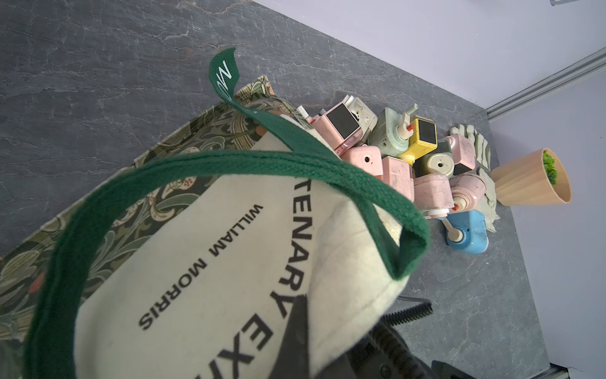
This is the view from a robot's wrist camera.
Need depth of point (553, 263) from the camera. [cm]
56.3 centimeters.

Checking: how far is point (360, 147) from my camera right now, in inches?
12.4 inches.

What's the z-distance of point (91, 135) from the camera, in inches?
10.1 inches.

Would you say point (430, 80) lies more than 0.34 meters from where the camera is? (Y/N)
Y.

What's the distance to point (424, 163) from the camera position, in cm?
40.2 centimeters.

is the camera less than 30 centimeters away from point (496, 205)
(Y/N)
N.

